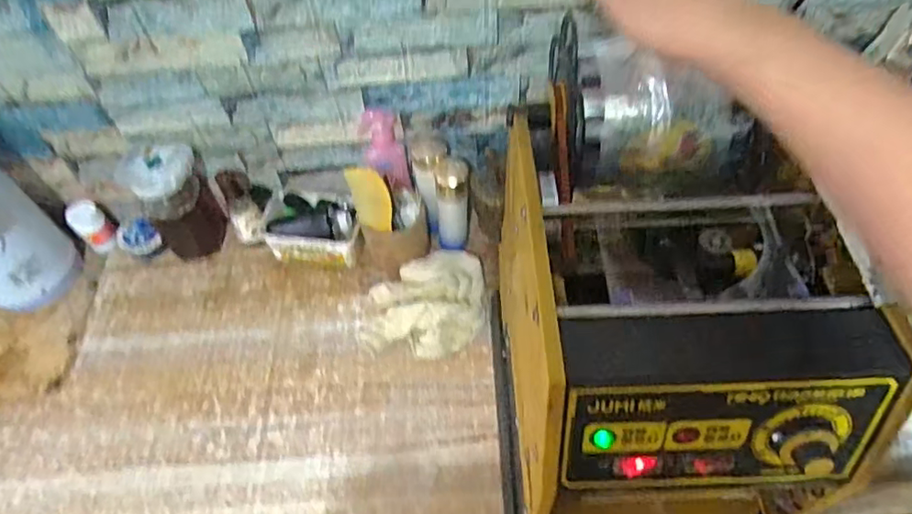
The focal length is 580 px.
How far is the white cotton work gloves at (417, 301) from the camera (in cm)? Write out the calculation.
Opposite edges: (361, 320), (487, 320)
Real size: about 17.2 cm
Apparent size = 487 - 361 = 126 px
Depth = focal length * real size / apparent size = 580 * 17.2 / 126 = 79.2 cm
